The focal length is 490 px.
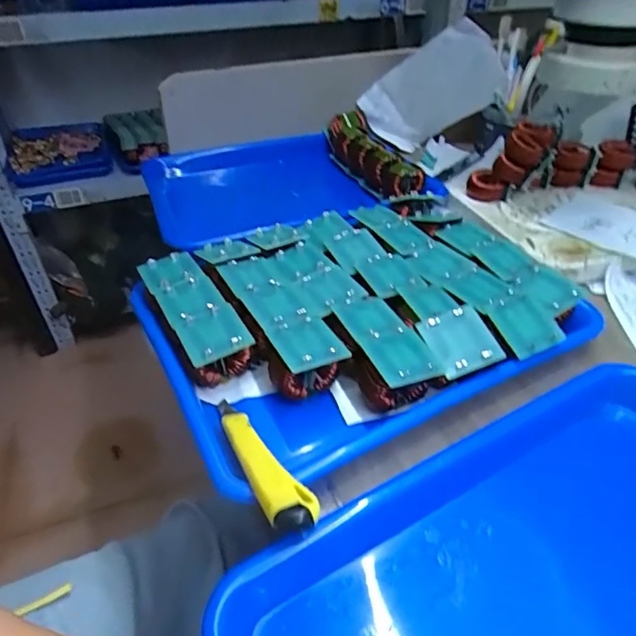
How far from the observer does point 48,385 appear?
151.0cm

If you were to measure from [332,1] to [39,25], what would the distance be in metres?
0.719

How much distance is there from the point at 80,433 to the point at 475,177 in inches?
54.21

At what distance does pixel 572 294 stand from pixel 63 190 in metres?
1.277

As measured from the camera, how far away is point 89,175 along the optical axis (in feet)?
4.328

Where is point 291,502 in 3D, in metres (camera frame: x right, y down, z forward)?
(-0.014, 0.093, 0.249)

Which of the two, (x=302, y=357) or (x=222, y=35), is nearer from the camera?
(x=302, y=357)

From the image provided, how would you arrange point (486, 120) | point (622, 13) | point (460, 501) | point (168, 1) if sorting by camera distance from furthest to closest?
point (168, 1), point (486, 120), point (622, 13), point (460, 501)

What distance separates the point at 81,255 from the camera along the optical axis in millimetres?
1553

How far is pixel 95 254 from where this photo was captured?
1.556 meters

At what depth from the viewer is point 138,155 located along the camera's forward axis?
4.387ft

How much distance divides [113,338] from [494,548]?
1467mm

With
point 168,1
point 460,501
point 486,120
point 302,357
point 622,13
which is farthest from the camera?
point 168,1

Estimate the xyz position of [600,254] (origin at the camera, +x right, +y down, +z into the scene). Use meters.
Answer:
(0.277, -0.062, 0.483)

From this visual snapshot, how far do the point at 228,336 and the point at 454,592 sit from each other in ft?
0.683

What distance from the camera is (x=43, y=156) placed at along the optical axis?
1.364 meters

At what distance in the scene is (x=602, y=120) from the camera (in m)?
0.666

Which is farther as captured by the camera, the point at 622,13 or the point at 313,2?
the point at 313,2

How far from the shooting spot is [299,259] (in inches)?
17.12

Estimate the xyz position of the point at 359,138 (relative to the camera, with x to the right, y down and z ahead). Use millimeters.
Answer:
(57, -246, 677)

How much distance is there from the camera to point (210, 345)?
13.61 inches

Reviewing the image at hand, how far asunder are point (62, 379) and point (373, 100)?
4.170ft

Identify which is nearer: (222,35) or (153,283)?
(153,283)
